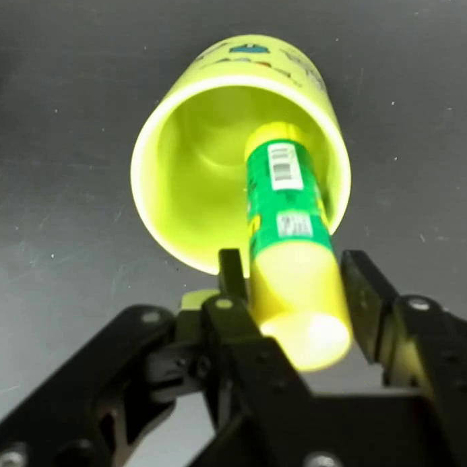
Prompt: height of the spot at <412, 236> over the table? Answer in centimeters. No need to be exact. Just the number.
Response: 0

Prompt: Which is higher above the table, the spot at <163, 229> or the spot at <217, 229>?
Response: spot at <163, 229>

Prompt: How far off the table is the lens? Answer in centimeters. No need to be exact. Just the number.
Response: 27

